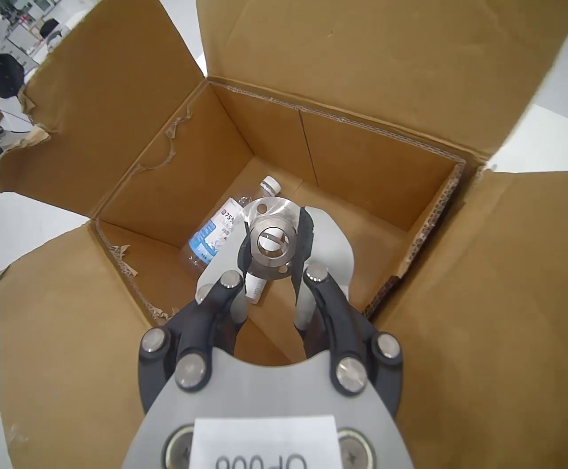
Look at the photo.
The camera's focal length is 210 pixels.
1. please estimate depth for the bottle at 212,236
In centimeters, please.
29.4
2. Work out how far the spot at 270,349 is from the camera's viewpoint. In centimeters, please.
26.2
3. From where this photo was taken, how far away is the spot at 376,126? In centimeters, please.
16.0
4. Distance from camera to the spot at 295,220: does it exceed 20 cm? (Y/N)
N
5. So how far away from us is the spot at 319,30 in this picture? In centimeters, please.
15.0
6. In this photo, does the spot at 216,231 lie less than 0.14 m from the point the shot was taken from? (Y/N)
N
